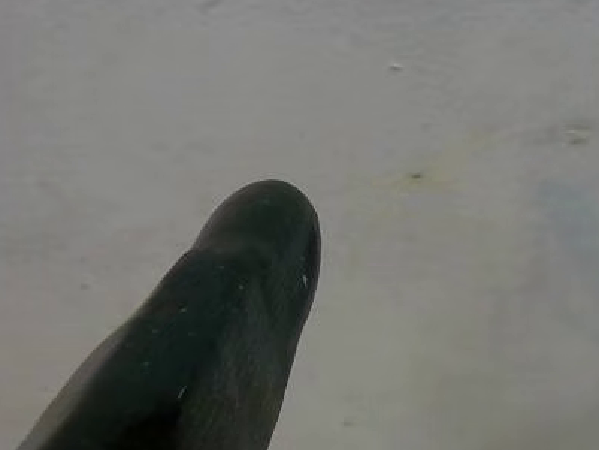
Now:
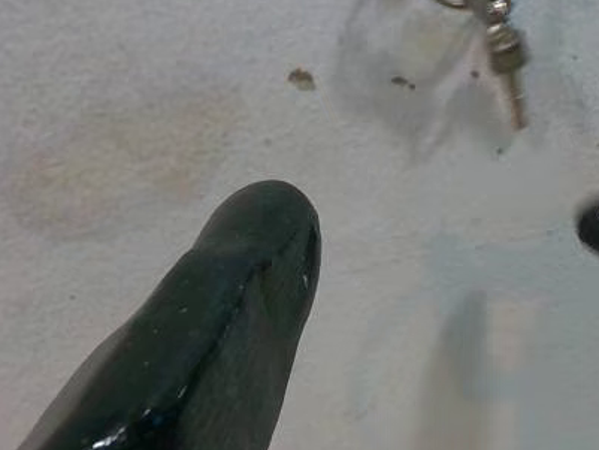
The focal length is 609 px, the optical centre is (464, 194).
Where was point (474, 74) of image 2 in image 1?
out of view
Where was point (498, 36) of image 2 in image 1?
out of view
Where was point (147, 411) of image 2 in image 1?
on the gripper
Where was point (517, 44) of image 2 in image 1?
out of view
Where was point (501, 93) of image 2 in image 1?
out of view
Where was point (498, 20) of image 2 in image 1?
out of view
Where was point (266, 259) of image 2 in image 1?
on the gripper
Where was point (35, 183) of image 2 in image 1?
out of view
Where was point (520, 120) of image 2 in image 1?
out of view
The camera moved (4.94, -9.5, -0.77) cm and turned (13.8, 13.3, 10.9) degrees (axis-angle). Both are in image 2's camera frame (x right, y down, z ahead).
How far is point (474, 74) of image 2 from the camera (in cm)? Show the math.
Match in image 1: out of view, so can't triangulate
Depth by eye ≈ 22.9 cm
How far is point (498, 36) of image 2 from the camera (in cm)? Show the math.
Match in image 1: out of view, so can't triangulate
Depth by eye ≈ 22.3 cm
